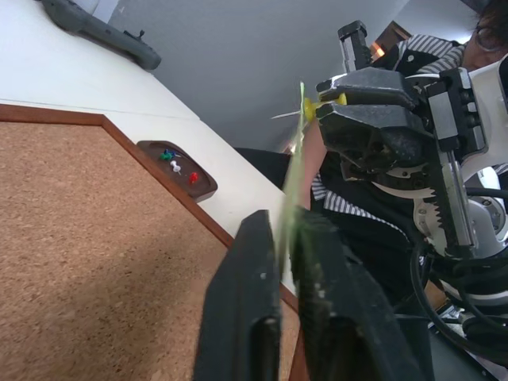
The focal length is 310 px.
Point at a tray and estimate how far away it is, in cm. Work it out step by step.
Pixel: (205, 188)
Edge pixels: (152, 140), (208, 195)
Size in pixels = √((208 − 152)² + (195 − 140)²) = 78 px
Physical size ≈ 9.3 cm
Distance from the camera = focal length × physical size ÷ size in pixels = 310 × 9.3 ÷ 78 = 37.0 cm
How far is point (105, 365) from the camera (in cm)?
13.7
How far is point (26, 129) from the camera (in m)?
0.223
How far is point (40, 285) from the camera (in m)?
0.144
